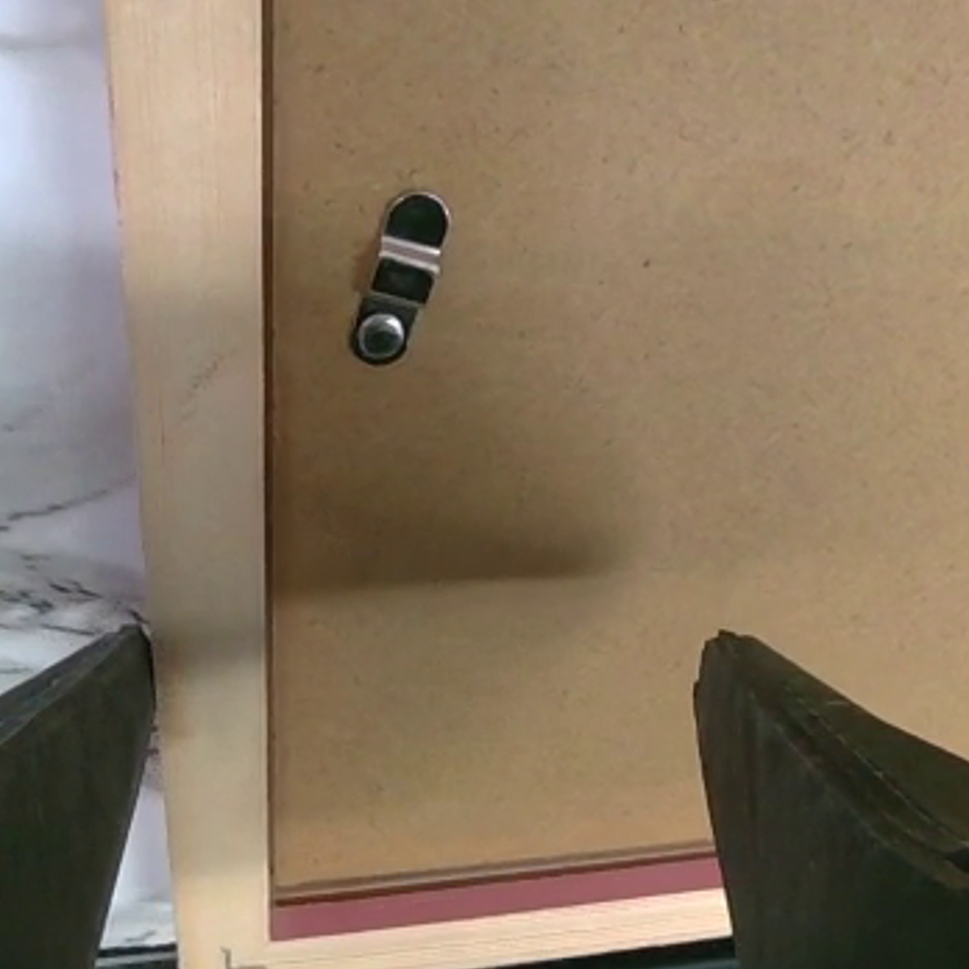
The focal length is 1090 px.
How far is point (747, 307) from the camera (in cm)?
15.3
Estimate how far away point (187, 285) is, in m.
0.122
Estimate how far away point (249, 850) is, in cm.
16.8
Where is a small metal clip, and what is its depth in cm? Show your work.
Pixel: (413, 226)
Endpoints: (377, 363), (426, 192)
Size in the image = sqrt((426 - 377)^2 + (363 - 192)^2) = 178 px
Physical size: about 2.3 cm
Distance = focal length * physical size / size in the image = 1090 * 2.3 / 178 = 14.1 cm
